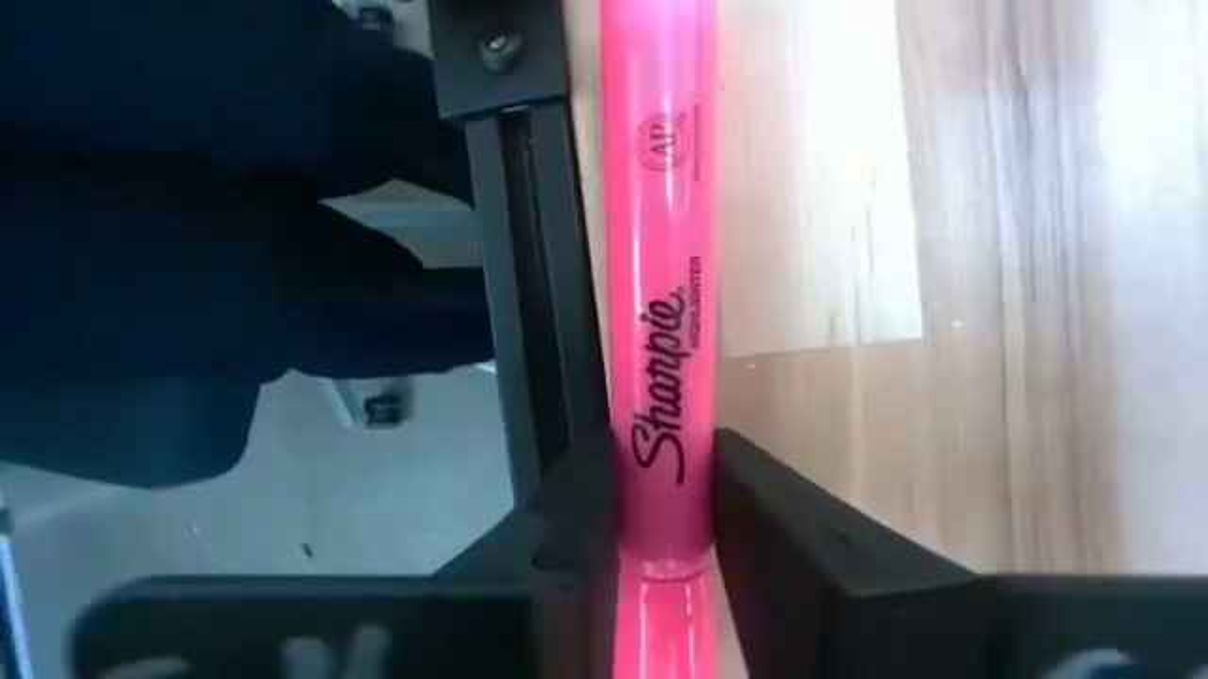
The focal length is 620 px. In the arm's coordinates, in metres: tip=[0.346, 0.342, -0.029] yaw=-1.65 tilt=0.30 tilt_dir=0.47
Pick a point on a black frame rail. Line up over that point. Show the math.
Black frame rail: at (520, 246)
Spot straight below the gripper: (665, 447)
Error right in the picture ≈ -0.025 m
Error up in the picture ≈ 0.035 m
Picture right, in the arm's axes = (cos(yaw), sin(yaw)) = (cos(-1.65), sin(-1.65)) = (-0.079, -0.997)
Picture up, in the arm's axes = (-sin(yaw), cos(yaw)) = (0.997, -0.079)
Move = error right * picture right + error up * picture up = -0.025 * (-0.079, -0.997) + 0.035 * (0.997, -0.079) = (0.037, 0.022) m
New position = tip + move = (0.346, 0.342) + (0.037, 0.022) = (0.383, 0.364) m
Length of the move = sqrt(0.037^2 + 0.022^2) = 0.043 m
Lined up before moving (within 0.02 m)? 0.043 >= 0.02, so no
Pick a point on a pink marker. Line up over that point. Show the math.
Pink marker: at (659, 283)
Spot straight below the gripper: (665, 447)
Error right in the picture ≈ 0.001 m
Error up in the picture ≈ 0.029 m
Picture right, in the arm's axes = (cos(yaw), sin(yaw)) = (cos(-1.65), sin(-1.65)) = (-0.079, -0.997)
Picture up, in the arm's axes = (-sin(yaw), cos(yaw)) = (0.997, -0.079)
Move = error right * picture right + error up * picture up = 0.001 * (-0.079, -0.997) + 0.029 * (0.997, -0.079) = (0.029, -0.003) m
New position = tip + move = (0.346, 0.342) + (0.029, -0.003) = (0.375, 0.339) m
Length of the move = sqrt(0.029^2 + (-0.003)^2) = 0.029 m
Lined up before moving (within 0.02 m)? 0.029 >= 0.02, so no
